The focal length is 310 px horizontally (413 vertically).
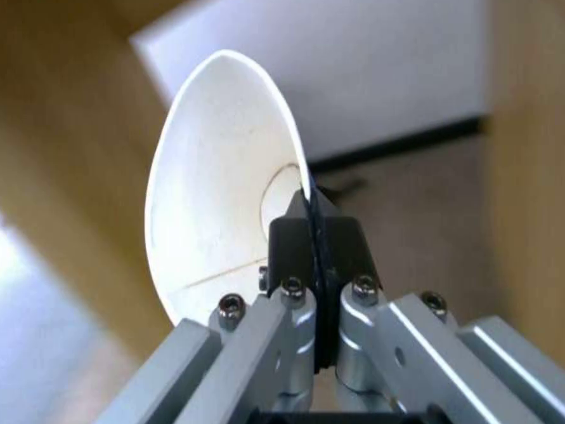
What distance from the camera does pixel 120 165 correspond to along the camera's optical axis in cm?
60.2

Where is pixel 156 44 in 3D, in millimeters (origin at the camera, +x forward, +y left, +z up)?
(995, 412, 411)

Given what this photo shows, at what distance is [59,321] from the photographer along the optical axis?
1353 mm

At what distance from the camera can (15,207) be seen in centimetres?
44.7

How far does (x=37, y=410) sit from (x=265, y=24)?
1.241m

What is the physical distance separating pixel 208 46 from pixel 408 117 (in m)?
0.626

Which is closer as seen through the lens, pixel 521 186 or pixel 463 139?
pixel 521 186

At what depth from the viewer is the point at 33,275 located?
1.778 metres

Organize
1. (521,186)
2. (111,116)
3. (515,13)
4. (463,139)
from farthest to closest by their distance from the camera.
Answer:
1. (463,139)
2. (111,116)
3. (521,186)
4. (515,13)

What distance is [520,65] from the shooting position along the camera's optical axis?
39.5cm

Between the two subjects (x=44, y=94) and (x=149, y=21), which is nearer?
(x=44, y=94)

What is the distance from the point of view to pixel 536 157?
37.7cm

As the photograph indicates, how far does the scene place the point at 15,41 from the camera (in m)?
0.463

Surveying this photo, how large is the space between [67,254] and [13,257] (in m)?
2.259

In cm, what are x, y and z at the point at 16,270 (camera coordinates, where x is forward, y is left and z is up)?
(197.0, 172.7, -28.5)

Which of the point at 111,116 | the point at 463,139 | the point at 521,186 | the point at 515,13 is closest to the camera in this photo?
the point at 515,13

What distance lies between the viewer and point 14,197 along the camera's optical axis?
446 millimetres

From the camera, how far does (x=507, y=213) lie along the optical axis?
0.570m

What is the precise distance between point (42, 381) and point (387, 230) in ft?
4.281

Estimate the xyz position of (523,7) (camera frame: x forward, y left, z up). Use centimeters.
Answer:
(35.7, -28.2, 18.0)

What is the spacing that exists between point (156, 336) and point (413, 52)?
0.810m

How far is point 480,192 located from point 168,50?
0.969 meters
